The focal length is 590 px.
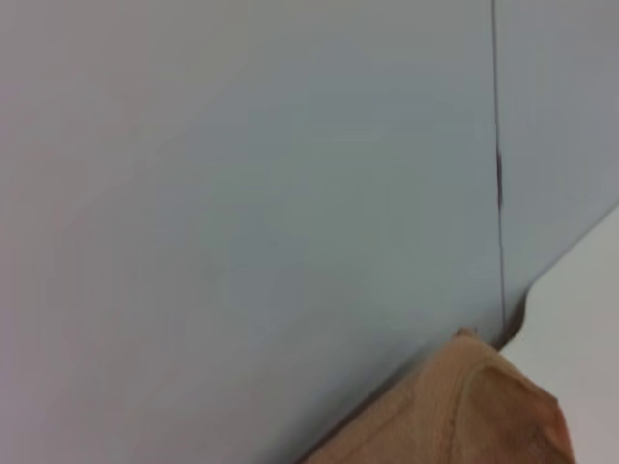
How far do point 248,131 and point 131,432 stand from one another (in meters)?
0.17

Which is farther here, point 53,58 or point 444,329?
point 444,329

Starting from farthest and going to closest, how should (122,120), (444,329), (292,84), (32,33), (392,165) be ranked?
1. (444,329)
2. (392,165)
3. (292,84)
4. (122,120)
5. (32,33)

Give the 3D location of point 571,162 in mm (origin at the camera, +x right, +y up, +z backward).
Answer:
(216, 58, -480)

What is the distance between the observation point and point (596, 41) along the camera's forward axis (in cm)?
42.6

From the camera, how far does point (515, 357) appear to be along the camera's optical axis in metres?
0.47

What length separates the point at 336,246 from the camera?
1.166 ft

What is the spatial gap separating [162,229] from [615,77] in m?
0.38

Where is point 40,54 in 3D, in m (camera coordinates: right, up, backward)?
(-0.096, 0.066, -0.218)

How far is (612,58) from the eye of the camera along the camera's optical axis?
450mm

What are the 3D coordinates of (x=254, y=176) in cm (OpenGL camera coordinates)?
(-2.4, 2.9, -29.7)

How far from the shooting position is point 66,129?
23.4 cm

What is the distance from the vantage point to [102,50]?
0.23 meters

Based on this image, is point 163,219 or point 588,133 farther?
point 588,133

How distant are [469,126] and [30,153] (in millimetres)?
264

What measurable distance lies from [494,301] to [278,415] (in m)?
0.22

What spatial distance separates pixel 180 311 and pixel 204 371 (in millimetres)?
48

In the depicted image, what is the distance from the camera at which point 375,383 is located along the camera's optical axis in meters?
0.45

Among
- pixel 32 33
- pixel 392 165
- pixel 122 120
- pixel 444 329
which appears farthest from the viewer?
pixel 444 329

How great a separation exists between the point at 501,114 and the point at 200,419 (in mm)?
274

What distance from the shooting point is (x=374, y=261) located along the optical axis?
0.38 m

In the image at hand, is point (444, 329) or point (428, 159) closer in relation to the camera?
point (428, 159)

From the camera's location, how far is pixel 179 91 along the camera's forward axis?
25.5 centimetres
